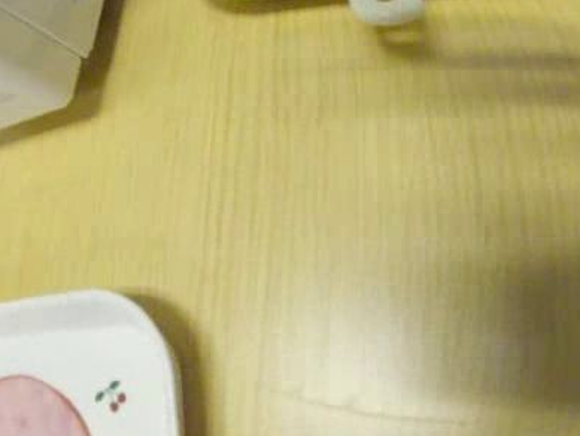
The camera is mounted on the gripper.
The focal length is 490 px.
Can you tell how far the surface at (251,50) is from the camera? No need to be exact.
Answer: The surface at (251,50) has a depth from the camera of 0.17 m.
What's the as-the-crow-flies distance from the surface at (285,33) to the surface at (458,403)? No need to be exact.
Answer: The direct distance between the surface at (285,33) and the surface at (458,403) works out to 0.15 m.
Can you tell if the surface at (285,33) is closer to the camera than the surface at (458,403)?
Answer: no
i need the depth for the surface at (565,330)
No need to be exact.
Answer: The distance between the lens and the surface at (565,330) is 0.12 m.
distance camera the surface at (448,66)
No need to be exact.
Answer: The depth at the surface at (448,66) is 0.15 m.
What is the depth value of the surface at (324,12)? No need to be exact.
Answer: From where the picture was taken, the surface at (324,12) is about 0.17 m away.
